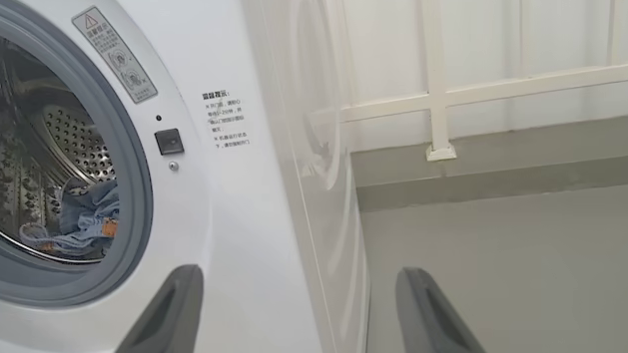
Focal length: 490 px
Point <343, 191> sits 73.2 centimeters from the camera.
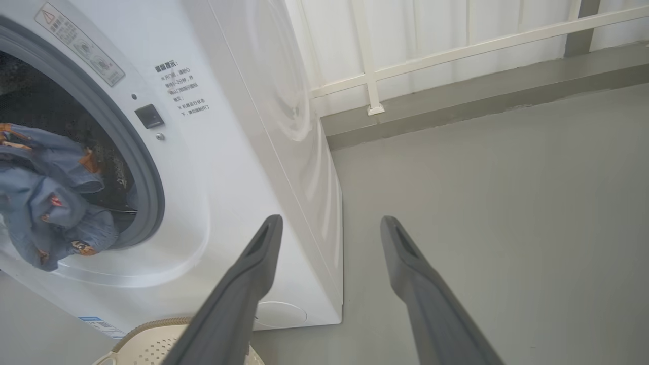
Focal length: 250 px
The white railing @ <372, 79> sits 107.5 centimeters from the camera.
